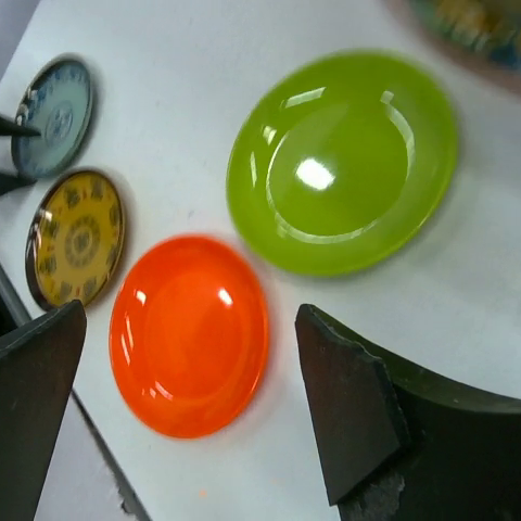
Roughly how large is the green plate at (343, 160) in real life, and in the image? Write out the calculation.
Physical span ≈ 14.6 cm
Opposite edges: (267, 258), (415, 67)
Apparent span = √((415 − 267)² + (258 − 67)²) = 242 px
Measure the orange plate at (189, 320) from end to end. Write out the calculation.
Physical span ≈ 14.8 cm
Opposite edges: (188, 236), (188, 437)
Apparent span = 437 − 236 = 201 px
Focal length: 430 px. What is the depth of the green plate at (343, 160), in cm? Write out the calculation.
Distance from the camera = focal length × physical span / apparent span = 430 × 14.6 / 242 = 25.9 cm
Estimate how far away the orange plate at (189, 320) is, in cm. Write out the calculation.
Distance from the camera = focal length × physical span / apparent span = 430 × 14.8 / 201 = 31.7 cm
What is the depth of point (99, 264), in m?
0.407
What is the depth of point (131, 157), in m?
0.413
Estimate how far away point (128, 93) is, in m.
0.435
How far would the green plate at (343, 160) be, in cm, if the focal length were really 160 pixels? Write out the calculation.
Distance from the camera = focal length × physical span / apparent span = 160 × 14.6 / 242 = 9.7 cm
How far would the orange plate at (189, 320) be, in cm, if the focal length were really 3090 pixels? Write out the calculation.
Distance from the camera = focal length × physical span / apparent span = 3090 × 14.8 / 201 = 227.5 cm
